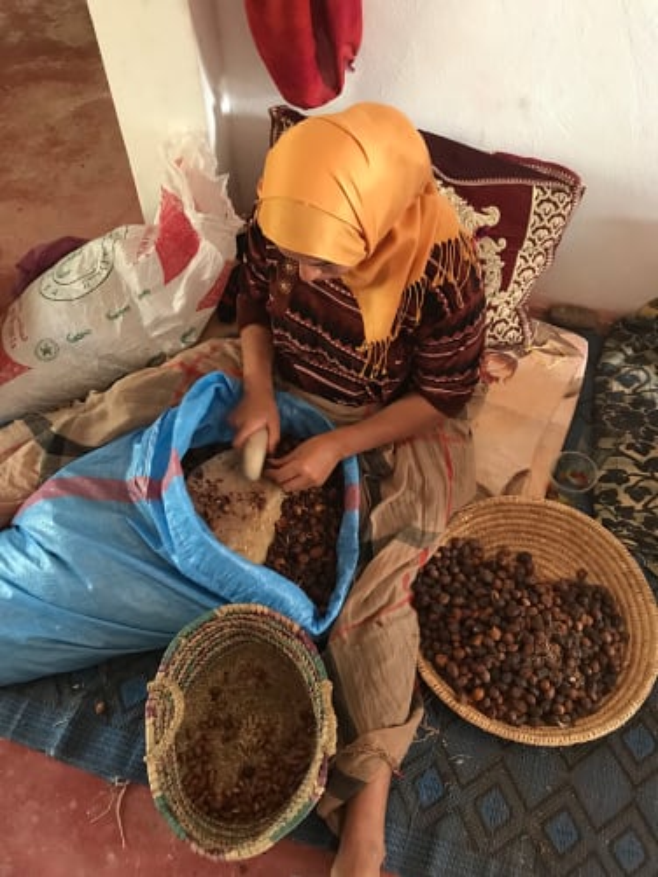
- Width across the round straw basket at <238, 730>, please.
A. 0.8 meters
B. 0.6 meters
C. 0.4 meters
D. 0.3 meters
- D
- Across, is the pile of argan nuts at <518, 636> bigger than 0.4 meters?
A. Yes
B. No
- B
- Report the depth value at the round straw basket at <238, 730>.
A. 1.6 meters
B. 0.8 meters
C. 0.4 meters
- A
